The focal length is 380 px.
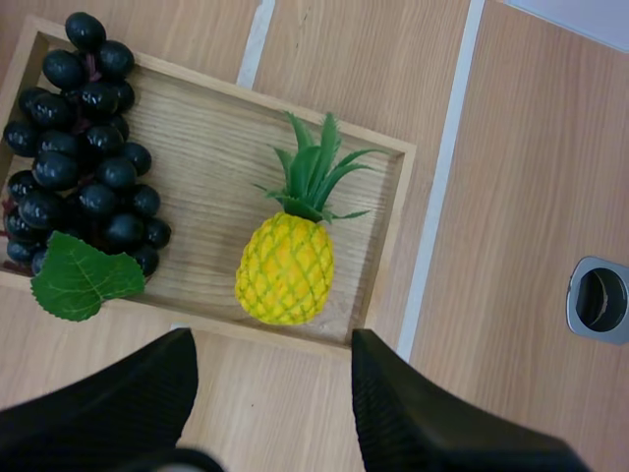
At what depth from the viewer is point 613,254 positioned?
0.333 m

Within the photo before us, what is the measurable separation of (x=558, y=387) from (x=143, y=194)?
356 millimetres

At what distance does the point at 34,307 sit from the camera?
0.246m

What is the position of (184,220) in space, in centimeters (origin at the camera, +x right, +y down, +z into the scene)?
(-8.9, -1.3, 25.7)

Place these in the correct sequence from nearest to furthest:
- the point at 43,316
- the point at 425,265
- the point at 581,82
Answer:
the point at 43,316 → the point at 425,265 → the point at 581,82

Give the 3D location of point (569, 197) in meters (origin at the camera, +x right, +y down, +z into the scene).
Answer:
(0.218, -0.037, 0.326)

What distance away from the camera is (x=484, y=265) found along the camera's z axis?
0.308 metres

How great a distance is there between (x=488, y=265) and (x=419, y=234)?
6.6cm

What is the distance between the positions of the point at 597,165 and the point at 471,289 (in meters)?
0.164

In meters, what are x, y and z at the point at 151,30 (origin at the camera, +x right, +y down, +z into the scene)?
(-0.116, -0.147, 0.265)

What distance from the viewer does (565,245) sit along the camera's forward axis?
32.4 centimetres

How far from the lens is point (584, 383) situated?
1.064ft

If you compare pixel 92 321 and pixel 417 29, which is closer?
pixel 92 321

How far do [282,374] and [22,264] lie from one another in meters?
0.178

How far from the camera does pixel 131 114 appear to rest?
0.252 metres

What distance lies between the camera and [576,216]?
12.87 inches

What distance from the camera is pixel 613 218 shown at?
13.16 inches

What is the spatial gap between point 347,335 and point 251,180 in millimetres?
131

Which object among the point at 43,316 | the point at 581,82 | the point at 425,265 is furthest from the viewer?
the point at 581,82

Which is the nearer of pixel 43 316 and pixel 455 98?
pixel 43 316

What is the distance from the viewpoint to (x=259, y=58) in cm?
27.9

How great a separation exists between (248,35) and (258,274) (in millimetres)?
182

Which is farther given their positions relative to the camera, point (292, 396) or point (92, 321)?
point (292, 396)
